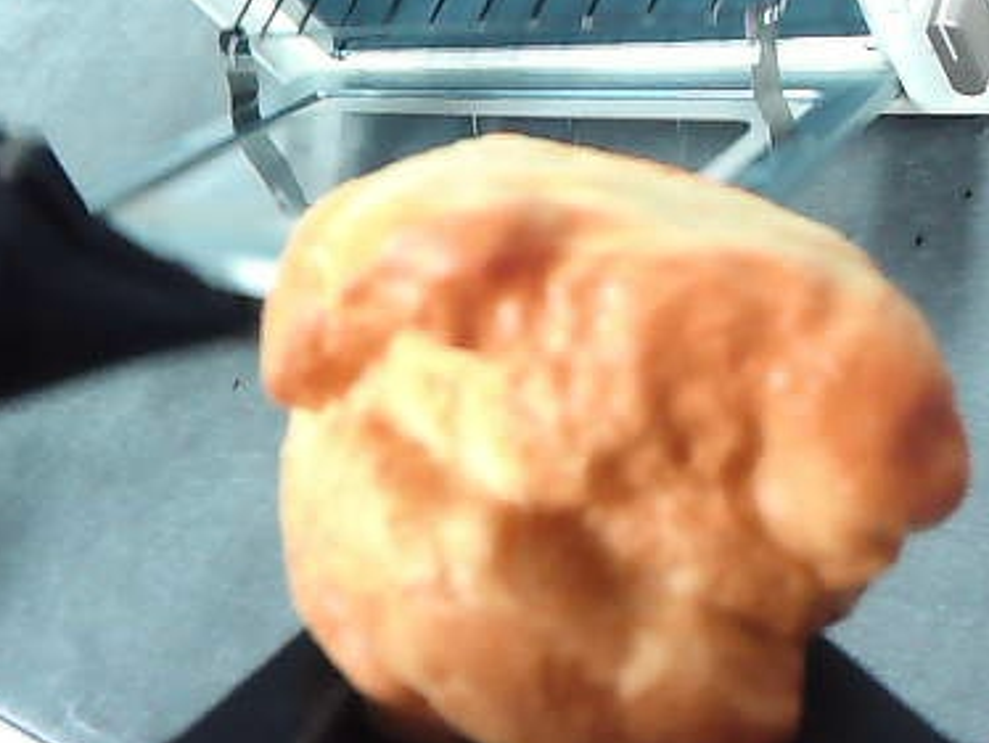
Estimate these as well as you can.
Need depth of the golden-brown bread @ (625,421) from the camera. Use inches.
Answer: 3.1
The golden-brown bread @ (625,421) — how wide is it in reality in inches?
Answer: 1.8
